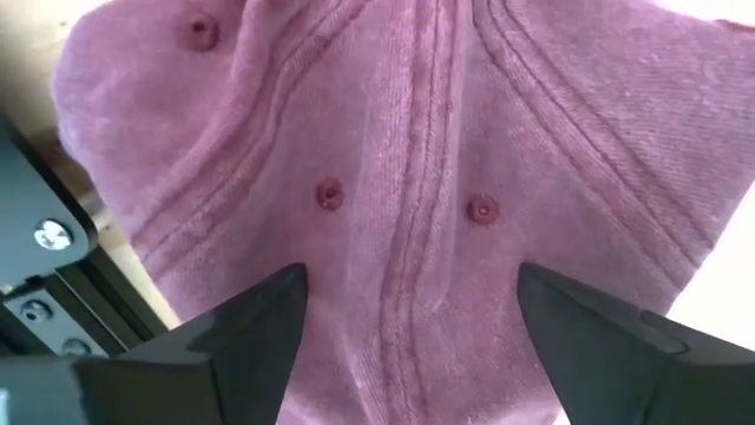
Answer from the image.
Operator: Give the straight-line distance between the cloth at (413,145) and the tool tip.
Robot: Roughly 0.040 m
